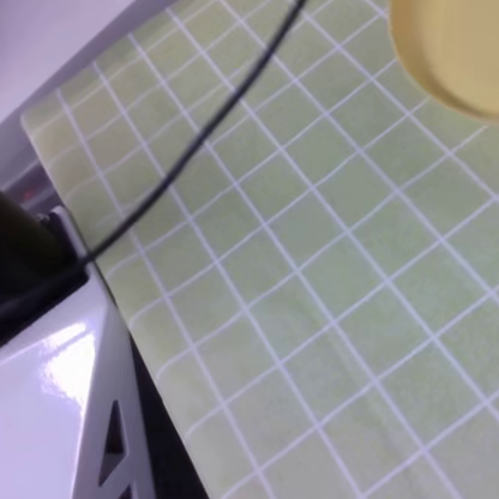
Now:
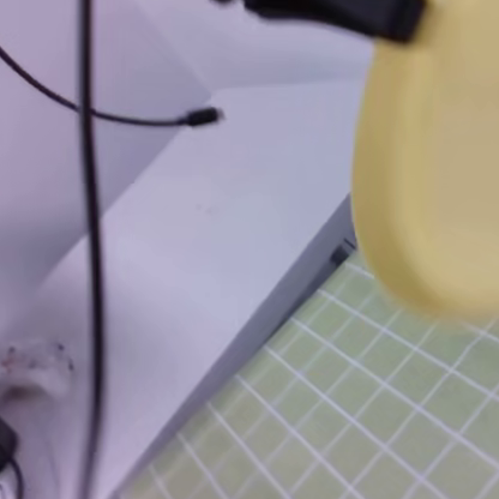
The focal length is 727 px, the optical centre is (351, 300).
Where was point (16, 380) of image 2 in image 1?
out of view
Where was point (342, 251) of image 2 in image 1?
out of view
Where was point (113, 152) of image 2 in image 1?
out of view
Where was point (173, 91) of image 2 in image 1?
out of view
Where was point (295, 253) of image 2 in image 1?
out of view
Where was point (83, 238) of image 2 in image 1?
out of view
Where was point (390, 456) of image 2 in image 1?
[329, 124]
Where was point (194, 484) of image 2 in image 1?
[106, 117]
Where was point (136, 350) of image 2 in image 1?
out of view
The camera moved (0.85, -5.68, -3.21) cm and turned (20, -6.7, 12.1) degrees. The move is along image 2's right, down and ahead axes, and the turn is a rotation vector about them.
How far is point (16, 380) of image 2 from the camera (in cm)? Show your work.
Same point in image 1: out of view, so can't triangulate
Depth ~ 87.5 cm
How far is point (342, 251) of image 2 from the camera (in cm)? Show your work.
Same point in image 1: out of view, so can't triangulate
Depth ~ 74.8 cm
